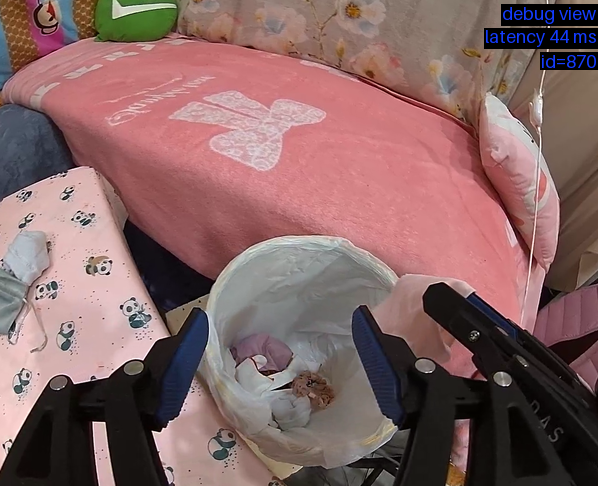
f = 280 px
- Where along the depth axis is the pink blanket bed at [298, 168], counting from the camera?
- approx. 39.2 cm
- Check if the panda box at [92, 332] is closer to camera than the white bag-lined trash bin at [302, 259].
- yes
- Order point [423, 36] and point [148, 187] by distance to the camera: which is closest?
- point [148, 187]
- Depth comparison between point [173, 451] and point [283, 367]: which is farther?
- point [283, 367]
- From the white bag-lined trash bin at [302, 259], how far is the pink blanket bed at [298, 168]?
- approx. 13.2 cm
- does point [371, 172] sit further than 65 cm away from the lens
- no
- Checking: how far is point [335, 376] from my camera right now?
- approx. 43.5 cm
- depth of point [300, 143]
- approx. 43.7 cm
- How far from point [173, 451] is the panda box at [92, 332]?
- approx. 13.8 cm
